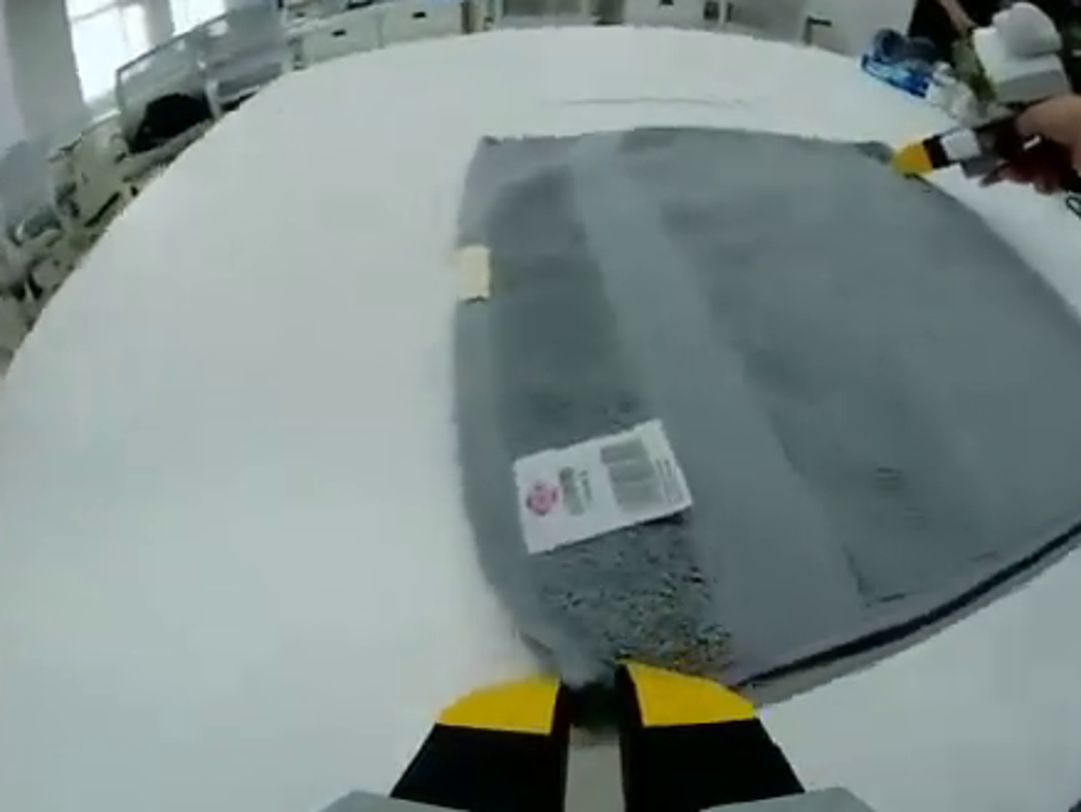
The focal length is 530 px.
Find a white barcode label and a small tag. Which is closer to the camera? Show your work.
White barcode label: pixel (603, 487), depth ≈ 14.7 cm
Small tag: pixel (472, 272), depth ≈ 22.0 cm
Comparison: 14.7 < 22.0
Answer: white barcode label
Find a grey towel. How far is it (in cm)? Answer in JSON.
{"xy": [832, 366], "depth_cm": 18.4}
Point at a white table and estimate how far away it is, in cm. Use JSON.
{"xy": [215, 502], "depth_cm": 14.6}
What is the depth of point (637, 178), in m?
0.272
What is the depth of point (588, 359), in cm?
17.9
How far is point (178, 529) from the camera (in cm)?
13.7
